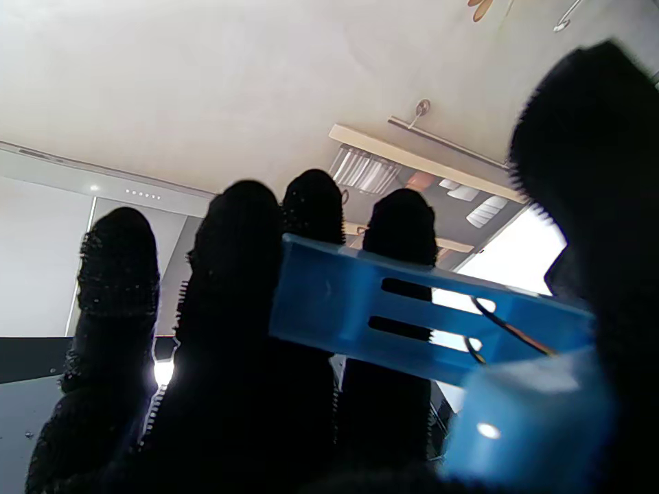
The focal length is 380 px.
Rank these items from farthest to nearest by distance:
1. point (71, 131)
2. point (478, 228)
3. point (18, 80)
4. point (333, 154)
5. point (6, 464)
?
point (6, 464) → point (478, 228) → point (333, 154) → point (71, 131) → point (18, 80)

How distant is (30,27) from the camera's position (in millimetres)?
424

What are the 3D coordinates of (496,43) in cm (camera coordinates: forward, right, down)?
(71.7, 29.6, -36.6)

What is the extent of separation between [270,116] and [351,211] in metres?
0.318

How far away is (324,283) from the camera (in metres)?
0.101

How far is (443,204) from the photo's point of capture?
1.037 m

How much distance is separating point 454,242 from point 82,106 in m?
1.018

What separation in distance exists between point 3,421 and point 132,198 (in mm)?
1854

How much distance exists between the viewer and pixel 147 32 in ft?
1.586

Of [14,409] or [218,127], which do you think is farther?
[14,409]

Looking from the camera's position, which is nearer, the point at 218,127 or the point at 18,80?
the point at 18,80

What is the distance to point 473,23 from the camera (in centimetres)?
67.0

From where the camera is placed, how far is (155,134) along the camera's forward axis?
1.902 feet

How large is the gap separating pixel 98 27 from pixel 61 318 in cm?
63.4

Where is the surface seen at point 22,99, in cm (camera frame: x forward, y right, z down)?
(47.1, -43.3, -21.0)

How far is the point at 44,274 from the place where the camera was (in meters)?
0.681

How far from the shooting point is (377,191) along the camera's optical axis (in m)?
0.872

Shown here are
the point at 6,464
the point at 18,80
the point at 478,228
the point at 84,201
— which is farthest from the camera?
the point at 6,464

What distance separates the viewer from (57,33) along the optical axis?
441 millimetres

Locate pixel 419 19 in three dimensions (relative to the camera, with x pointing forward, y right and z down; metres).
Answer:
(0.626, 0.142, -0.367)

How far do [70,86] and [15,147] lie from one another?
134 millimetres

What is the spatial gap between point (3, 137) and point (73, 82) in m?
0.139

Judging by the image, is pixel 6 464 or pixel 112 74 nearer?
pixel 112 74
